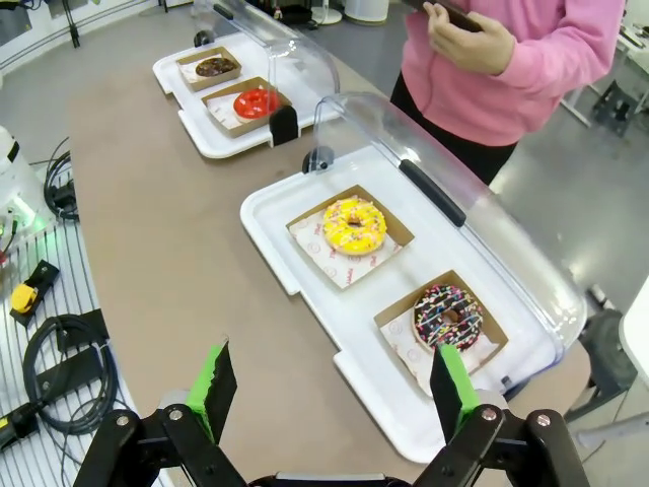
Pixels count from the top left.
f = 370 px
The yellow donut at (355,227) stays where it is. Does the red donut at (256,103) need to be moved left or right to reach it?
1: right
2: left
1
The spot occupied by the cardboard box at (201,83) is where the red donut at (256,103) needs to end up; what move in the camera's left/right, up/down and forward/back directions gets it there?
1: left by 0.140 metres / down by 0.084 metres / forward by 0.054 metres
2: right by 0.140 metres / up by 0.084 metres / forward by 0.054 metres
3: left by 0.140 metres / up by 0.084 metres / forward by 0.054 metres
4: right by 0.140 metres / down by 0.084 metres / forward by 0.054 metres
3
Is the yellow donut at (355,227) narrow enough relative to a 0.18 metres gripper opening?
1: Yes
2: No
1
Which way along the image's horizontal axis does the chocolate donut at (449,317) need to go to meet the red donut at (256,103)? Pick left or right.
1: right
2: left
2
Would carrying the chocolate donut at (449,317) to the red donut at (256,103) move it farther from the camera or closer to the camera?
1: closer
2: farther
2
